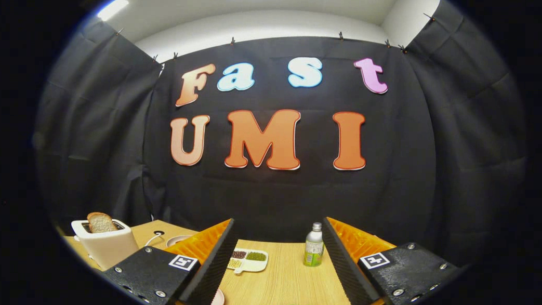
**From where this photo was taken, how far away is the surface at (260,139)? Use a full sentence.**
Looking through the camera, the surface at (260,139) is about 84.1 cm away.

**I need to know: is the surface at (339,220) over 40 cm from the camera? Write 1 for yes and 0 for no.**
1

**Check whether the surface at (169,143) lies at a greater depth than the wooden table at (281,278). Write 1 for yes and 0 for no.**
1

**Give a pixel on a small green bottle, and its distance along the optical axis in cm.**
(314,251), 42.2 cm

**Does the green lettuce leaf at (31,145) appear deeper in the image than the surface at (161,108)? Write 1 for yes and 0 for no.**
I don't see a green lettuce leaf.

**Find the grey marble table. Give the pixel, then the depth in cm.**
The camera can't see the grey marble table from here.

